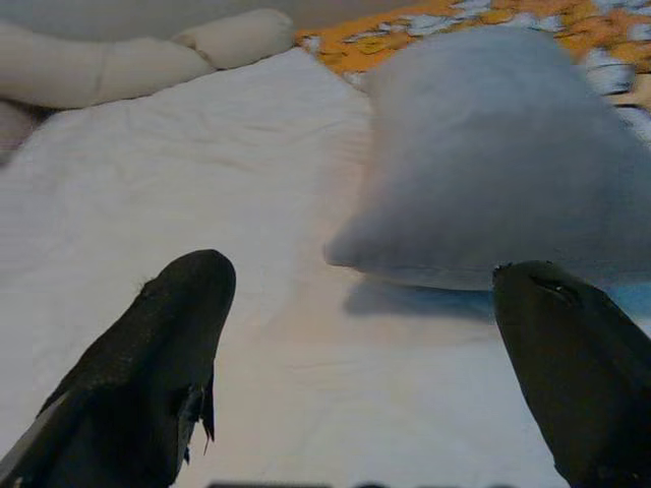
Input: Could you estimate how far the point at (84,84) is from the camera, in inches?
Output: 38.7 inches
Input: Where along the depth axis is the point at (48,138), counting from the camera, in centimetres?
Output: 89.5 centimetres
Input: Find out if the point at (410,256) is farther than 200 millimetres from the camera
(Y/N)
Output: Y
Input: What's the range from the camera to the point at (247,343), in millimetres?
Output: 368 millimetres
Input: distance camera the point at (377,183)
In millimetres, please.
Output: 331 millimetres
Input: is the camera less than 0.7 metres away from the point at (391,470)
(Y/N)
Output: Y
